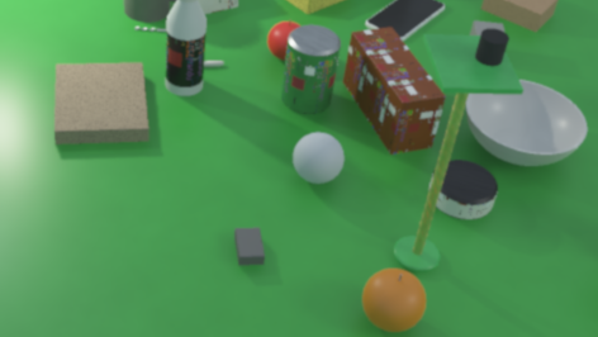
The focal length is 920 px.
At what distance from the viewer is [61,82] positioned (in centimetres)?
128.6

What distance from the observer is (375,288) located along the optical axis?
102.7cm

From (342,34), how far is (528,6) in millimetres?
323

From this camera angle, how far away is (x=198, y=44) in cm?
128.3

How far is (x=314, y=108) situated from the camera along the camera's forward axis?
132.4 centimetres

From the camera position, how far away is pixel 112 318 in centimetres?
102.2

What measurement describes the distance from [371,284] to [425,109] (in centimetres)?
31.3

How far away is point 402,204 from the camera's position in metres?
1.215

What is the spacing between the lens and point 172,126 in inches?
50.42

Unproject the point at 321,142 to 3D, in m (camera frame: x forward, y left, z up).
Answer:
(1.187, -0.028, 0.033)

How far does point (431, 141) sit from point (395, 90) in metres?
0.102

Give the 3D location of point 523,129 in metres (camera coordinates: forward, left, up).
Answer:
(1.357, -0.326, 0.056)

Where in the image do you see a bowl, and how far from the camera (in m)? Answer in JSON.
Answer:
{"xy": [526, 124], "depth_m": 1.362}

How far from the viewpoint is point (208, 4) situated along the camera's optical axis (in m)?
1.491
